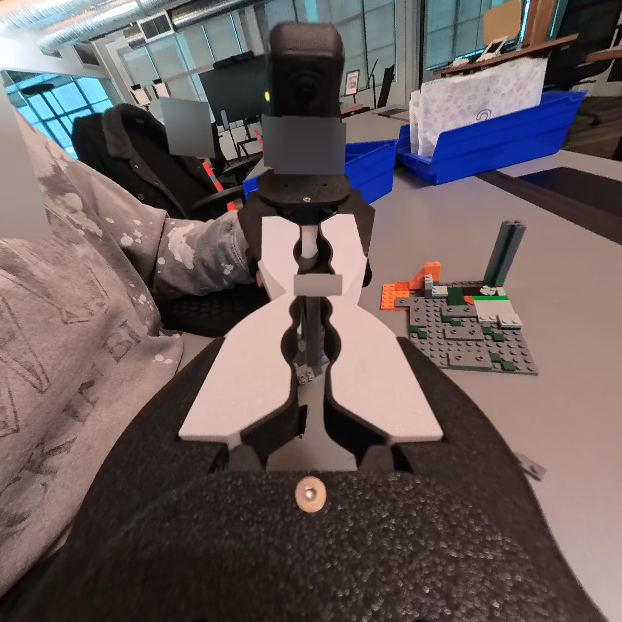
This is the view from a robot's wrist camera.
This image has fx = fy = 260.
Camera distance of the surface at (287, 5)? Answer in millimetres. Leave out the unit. 4716
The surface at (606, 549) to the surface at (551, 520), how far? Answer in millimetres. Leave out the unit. 22
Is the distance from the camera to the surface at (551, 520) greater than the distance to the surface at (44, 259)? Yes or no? No
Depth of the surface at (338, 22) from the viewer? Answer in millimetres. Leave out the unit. 4837
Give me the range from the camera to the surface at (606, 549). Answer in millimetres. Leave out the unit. 135
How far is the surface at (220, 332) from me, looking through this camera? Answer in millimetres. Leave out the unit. 337
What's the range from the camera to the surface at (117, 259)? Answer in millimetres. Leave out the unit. 305
